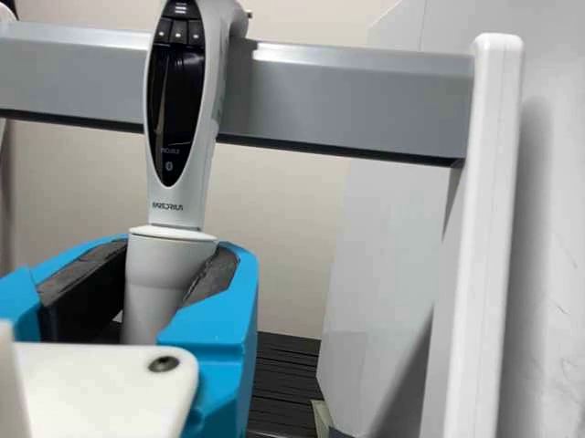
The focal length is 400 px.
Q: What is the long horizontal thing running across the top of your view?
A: A grey rail or bar
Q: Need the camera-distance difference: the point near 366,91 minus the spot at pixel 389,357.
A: -123 mm
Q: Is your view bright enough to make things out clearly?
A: Yes, the scene is well lit and fairly clear.
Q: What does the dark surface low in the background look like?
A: Black with horizontal lines or ridges
